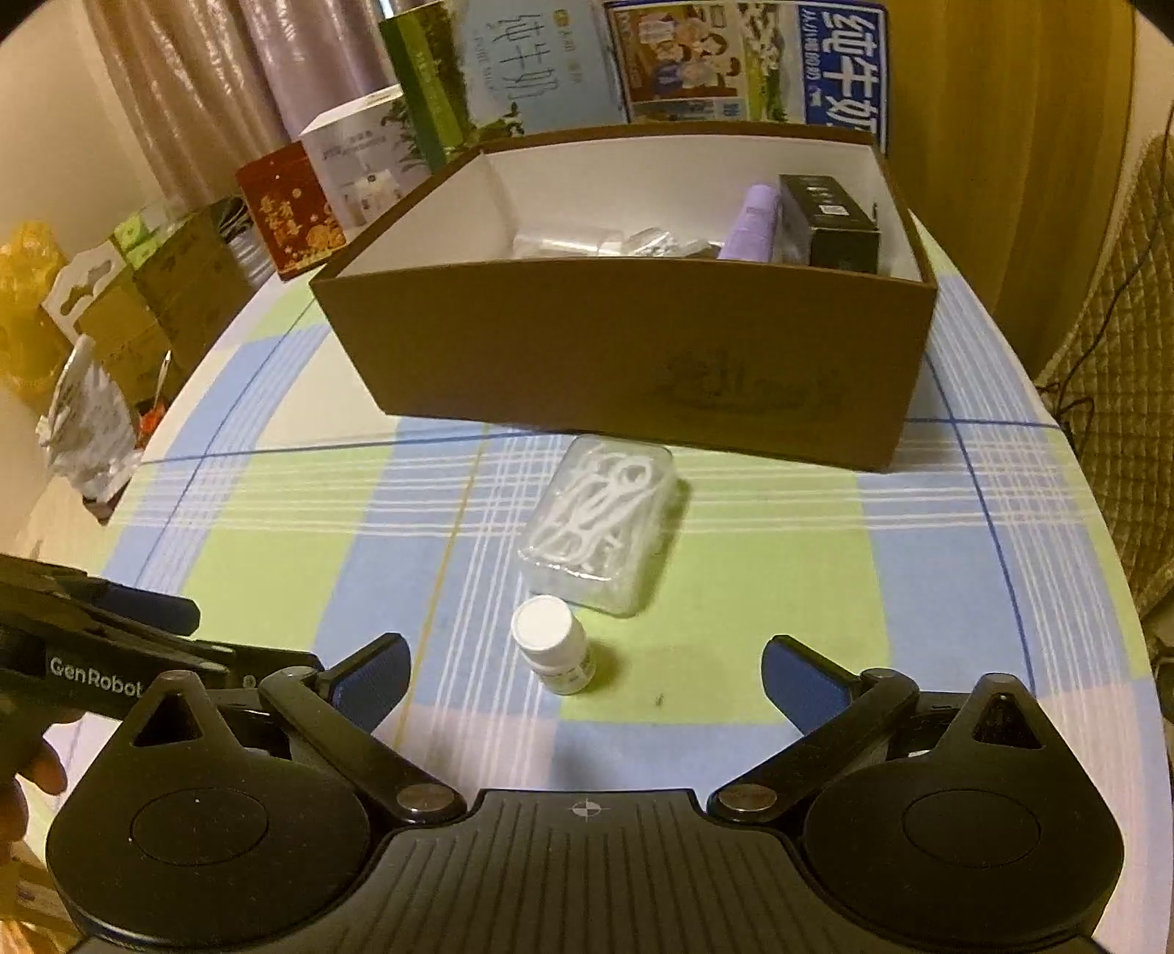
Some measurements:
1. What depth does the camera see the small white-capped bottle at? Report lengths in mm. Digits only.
201
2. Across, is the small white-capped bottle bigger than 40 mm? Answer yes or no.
no
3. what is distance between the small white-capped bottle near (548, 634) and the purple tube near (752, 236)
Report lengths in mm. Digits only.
320
